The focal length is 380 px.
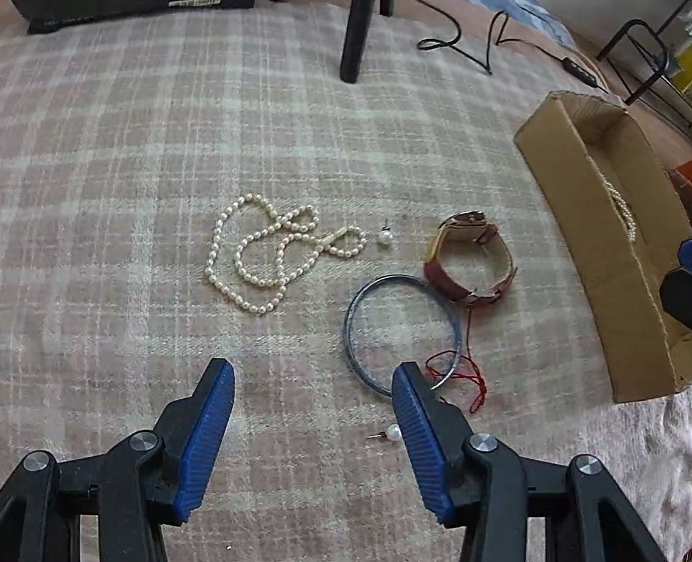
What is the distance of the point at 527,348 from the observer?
0.23 meters

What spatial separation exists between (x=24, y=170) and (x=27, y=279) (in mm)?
78

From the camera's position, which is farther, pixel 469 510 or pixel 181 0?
pixel 181 0

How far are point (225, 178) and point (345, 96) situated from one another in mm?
116

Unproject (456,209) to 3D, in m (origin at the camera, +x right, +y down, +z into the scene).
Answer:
(0.076, -0.048, 0.247)

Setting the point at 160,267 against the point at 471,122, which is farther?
the point at 471,122

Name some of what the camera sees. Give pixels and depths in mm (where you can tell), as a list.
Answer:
- blue bangle [397, 334]
- brown-strap watch [474, 261]: 236 mm
- cardboard box [608, 230]: 223 mm
- thin pearl necklace [266, 255]
- loose pearl earring [385, 236]: 216 mm

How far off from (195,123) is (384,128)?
130mm

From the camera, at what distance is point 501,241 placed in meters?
0.23

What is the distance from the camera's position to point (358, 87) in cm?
26.3

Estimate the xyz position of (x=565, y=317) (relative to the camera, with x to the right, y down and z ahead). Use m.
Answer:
(0.163, 0.027, 0.244)

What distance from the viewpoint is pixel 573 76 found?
1.338 feet

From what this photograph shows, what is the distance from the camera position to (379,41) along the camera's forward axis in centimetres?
29.3

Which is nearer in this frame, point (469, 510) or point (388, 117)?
point (469, 510)

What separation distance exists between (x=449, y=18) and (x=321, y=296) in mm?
374

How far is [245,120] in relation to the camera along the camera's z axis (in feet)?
0.73

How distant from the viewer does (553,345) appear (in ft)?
0.77

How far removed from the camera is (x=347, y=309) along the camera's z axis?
0.20m
